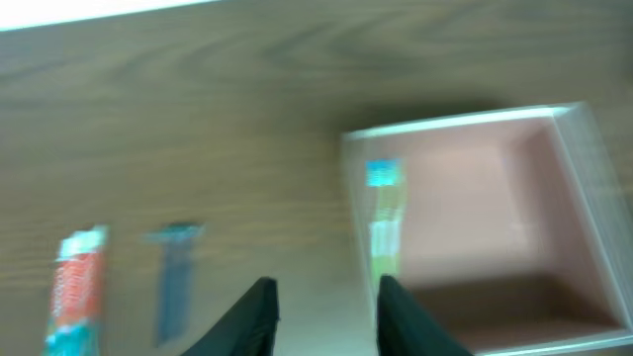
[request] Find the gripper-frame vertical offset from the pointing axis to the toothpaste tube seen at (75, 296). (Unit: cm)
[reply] down by 18.2 cm
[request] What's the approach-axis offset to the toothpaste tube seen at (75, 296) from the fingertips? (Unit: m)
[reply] 0.171 m
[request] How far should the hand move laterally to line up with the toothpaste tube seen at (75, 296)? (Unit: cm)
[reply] left by 25.2 cm
